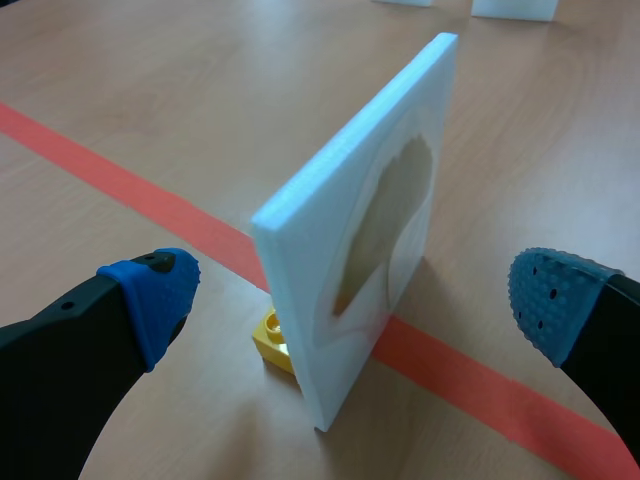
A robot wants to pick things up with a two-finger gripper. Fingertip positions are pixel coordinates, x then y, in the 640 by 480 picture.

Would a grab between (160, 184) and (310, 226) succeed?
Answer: No

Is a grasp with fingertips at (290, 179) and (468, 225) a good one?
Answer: Yes

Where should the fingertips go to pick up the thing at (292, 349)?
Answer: [[308, 155], [483, 210]]

